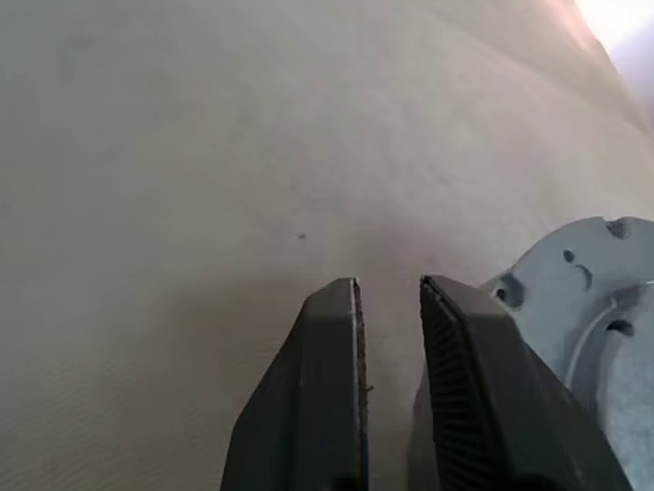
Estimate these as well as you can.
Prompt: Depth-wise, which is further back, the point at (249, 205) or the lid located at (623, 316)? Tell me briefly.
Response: Farther: the point at (249, 205)

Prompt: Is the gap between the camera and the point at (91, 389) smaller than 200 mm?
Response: yes

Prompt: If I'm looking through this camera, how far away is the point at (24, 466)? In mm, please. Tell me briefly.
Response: Approximately 83 mm.

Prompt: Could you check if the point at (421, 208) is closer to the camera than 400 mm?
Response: yes

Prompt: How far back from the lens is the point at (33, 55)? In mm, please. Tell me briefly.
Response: Close to 118 mm.

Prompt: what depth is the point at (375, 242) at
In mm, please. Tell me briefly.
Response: Its depth is about 163 mm.

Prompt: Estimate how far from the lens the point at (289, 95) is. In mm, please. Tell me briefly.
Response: I'd estimate 173 mm.

